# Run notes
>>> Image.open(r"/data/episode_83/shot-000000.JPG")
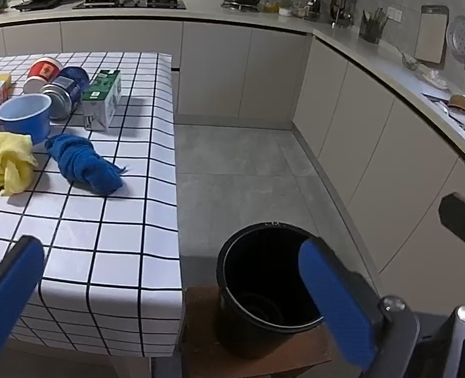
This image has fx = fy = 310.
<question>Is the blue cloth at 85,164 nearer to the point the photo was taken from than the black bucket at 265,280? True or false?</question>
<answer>True</answer>
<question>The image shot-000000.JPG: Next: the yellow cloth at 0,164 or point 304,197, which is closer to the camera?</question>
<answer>yellow cloth at 0,164</answer>
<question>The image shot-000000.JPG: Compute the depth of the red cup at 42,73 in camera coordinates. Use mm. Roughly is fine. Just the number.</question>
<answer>435</answer>
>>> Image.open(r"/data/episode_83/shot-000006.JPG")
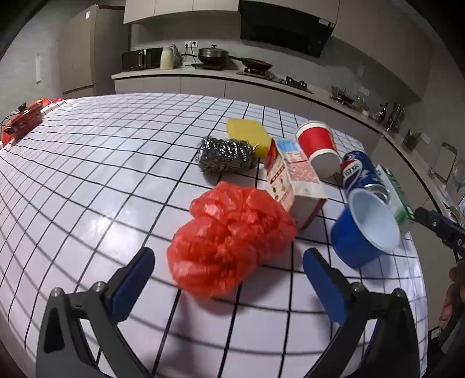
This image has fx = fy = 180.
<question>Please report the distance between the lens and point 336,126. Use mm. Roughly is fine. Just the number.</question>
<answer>1338</answer>
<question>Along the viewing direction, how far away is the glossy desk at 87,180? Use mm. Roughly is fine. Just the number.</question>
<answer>188</answer>
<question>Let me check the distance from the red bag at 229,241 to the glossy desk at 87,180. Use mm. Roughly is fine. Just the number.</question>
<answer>213</answer>
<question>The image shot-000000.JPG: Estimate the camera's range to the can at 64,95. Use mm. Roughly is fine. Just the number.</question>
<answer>392</answer>
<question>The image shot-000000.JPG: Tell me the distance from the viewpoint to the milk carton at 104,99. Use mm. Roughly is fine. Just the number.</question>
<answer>388</answer>
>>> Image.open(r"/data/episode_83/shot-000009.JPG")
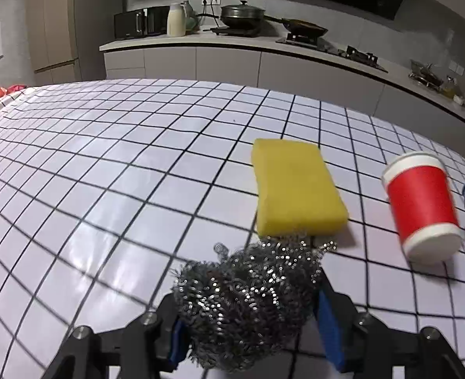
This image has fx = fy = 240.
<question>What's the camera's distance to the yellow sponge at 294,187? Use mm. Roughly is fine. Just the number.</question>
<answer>177</answer>
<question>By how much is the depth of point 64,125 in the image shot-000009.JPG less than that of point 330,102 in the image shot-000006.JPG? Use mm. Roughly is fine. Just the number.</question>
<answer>916</answer>
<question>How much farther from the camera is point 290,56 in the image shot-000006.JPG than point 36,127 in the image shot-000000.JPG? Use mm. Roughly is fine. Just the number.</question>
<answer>1017</answer>
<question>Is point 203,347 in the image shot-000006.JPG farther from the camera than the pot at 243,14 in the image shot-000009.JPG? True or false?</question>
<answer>False</answer>
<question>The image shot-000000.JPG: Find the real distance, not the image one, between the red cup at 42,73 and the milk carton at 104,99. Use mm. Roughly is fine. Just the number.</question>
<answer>181</answer>
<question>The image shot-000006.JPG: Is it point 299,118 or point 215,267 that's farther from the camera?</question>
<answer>point 299,118</answer>
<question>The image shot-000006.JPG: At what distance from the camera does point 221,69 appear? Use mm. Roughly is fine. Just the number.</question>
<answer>1440</answer>
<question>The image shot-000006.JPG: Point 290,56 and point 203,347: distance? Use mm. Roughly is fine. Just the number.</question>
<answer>2180</answer>
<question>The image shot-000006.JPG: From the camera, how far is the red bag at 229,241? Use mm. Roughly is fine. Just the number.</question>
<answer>115</answer>
